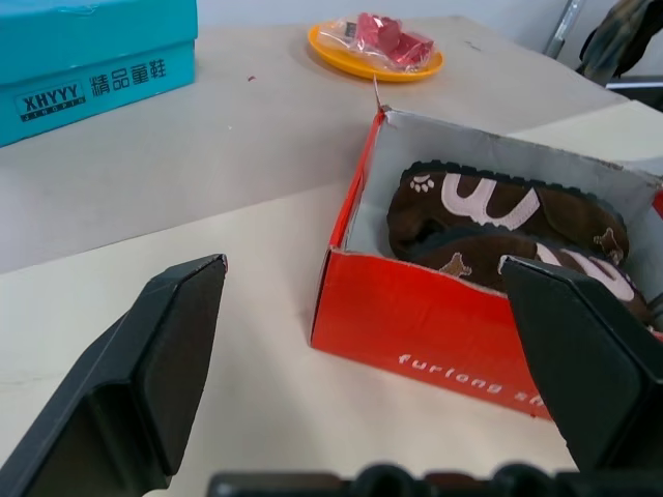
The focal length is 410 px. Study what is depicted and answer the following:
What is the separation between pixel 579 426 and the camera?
72 mm

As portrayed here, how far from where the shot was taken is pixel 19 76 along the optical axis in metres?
0.31

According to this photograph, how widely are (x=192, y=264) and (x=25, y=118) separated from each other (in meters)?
0.34

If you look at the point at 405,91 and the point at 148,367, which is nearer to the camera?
the point at 148,367

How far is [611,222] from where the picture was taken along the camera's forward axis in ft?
0.83

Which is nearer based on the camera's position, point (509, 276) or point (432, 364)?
point (509, 276)

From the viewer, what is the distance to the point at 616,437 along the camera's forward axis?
6.4 cm

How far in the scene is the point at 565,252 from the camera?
0.22 metres

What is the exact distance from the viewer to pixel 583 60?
1.02 meters

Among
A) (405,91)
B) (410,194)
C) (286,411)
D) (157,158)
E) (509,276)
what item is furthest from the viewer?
(405,91)

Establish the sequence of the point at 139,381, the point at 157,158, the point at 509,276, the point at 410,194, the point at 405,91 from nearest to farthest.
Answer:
the point at 139,381, the point at 509,276, the point at 410,194, the point at 157,158, the point at 405,91

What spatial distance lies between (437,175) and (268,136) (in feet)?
0.60

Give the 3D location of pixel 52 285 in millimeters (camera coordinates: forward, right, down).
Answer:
(240, -166, 22)

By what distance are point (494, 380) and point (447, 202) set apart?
0.359 feet

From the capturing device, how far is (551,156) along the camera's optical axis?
0.891 ft

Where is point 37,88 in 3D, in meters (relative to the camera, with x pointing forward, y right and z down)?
(0.320, -0.233, -0.126)

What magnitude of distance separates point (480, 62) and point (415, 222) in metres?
0.48

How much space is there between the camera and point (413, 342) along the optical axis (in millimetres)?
205

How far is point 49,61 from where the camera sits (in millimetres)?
317

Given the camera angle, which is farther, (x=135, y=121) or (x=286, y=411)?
(x=135, y=121)

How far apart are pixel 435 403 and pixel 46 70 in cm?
37.4

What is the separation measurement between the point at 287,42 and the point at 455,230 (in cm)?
43.6

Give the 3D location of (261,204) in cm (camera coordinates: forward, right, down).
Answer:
(31.3, -5.4, -3.3)
